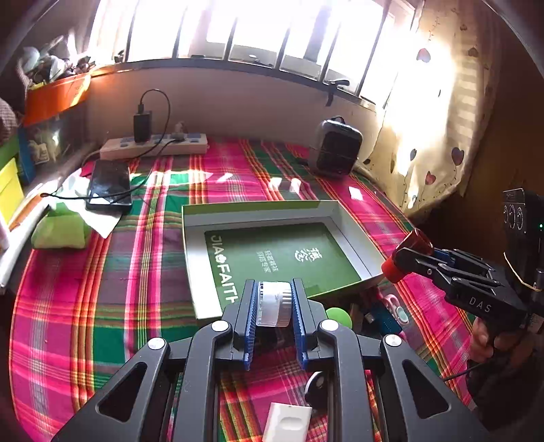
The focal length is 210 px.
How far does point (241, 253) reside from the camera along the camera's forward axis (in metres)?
0.25

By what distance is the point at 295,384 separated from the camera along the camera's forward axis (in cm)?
15.3

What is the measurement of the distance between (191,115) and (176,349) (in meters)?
0.57

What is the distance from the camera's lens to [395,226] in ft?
1.33

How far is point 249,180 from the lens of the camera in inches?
15.12

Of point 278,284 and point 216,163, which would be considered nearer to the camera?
point 278,284

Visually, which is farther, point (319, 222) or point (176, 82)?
point (176, 82)

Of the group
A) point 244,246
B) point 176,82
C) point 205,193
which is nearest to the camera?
point 244,246

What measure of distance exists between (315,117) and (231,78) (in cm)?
27.6

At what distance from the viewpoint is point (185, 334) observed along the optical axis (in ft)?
0.54

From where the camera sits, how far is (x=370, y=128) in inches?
23.96

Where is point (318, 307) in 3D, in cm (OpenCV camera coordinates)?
(2.2, 3.5, 9.1)

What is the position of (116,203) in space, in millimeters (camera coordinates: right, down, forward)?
(-217, -38, 235)

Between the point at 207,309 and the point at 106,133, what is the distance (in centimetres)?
57.7

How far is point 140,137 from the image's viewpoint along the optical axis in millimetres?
366

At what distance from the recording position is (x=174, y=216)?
26.6cm

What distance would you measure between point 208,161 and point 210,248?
0.788 feet

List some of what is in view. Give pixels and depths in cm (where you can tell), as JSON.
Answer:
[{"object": "white charger", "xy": [287, 423]}, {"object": "small white jar", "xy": [274, 304], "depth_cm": 10.8}, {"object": "open green box", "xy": [197, 245], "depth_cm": 24.3}, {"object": "black disc", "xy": [316, 389], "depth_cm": 13.4}]
